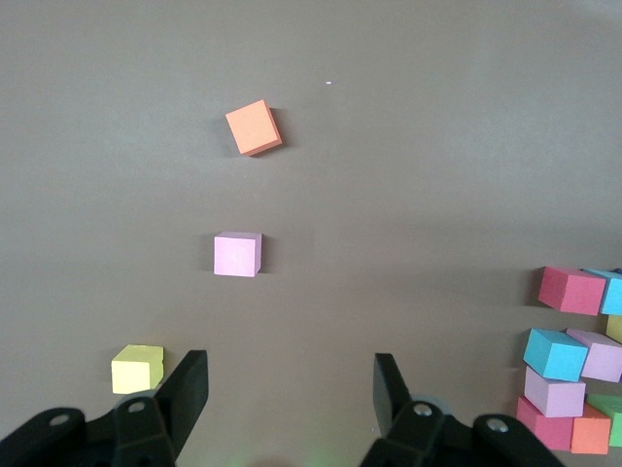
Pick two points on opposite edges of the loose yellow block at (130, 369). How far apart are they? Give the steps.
True size ~ 8.3 cm
Endpoints: (111, 369), (163, 369)
Size in pixels = 163 - 111 = 52 px
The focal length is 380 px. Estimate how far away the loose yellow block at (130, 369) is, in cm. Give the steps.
Depth = focal length * true size / size in pixels = 380 * 8.3 / 52 = 60.7 cm
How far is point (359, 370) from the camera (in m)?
0.67
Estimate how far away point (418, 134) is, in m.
0.60
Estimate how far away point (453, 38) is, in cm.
57.8
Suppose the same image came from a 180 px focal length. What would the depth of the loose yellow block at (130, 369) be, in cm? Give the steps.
Depth = focal length * true size / size in pixels = 180 * 8.3 / 52 = 28.7 cm
